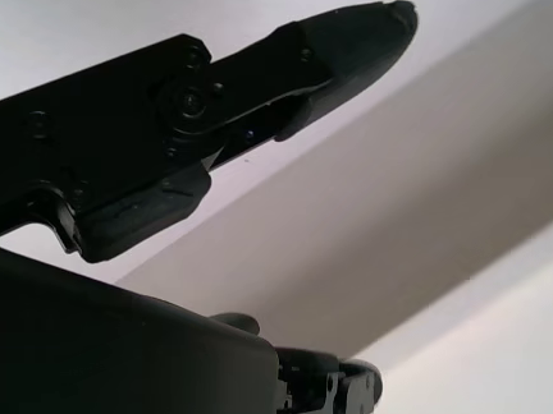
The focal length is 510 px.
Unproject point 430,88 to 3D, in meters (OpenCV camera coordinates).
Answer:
(0.205, -0.159, 0.697)

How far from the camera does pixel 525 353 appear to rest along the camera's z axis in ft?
2.422

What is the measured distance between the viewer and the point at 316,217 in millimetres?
697

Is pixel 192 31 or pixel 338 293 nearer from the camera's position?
pixel 192 31

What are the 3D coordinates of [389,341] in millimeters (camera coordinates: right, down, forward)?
(158, 191, 719)

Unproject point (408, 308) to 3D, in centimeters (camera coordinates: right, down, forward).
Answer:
(18.5, 14.4, 72.1)

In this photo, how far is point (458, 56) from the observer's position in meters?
0.702

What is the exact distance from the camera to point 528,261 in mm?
722

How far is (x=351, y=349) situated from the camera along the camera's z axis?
719mm

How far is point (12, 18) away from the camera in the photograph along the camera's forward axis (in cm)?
26.9

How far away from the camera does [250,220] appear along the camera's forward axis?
0.691 metres

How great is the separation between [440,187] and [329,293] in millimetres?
211

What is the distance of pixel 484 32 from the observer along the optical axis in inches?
27.11

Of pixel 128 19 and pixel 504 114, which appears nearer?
pixel 128 19

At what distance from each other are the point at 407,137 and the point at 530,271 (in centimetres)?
25.5

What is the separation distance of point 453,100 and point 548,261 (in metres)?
0.260

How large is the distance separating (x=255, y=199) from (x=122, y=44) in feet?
1.239

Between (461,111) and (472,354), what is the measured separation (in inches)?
13.49

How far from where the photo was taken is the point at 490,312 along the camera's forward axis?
72.6cm

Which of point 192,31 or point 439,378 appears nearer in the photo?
point 192,31

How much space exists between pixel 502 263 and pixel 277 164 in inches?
13.58
